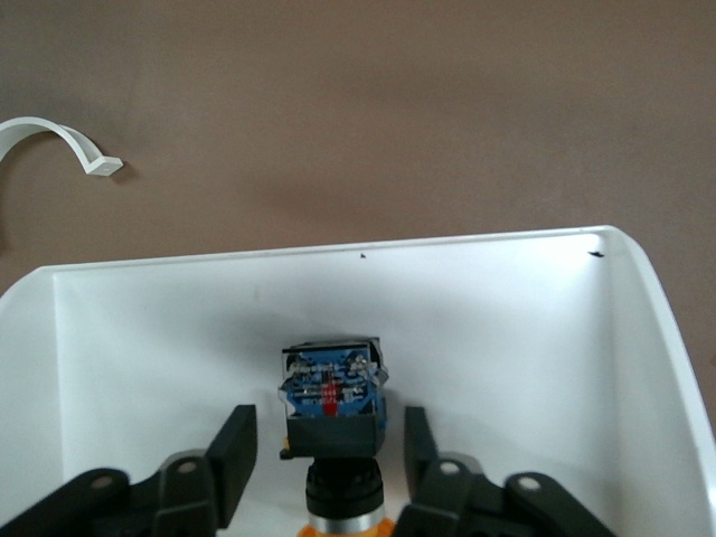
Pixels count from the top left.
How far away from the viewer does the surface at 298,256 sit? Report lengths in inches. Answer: It's roughly 7 inches from the lens.
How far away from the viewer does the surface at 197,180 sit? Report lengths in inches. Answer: It's roughly 17 inches from the lens.
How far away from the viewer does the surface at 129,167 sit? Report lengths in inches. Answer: It's roughly 17 inches from the lens.
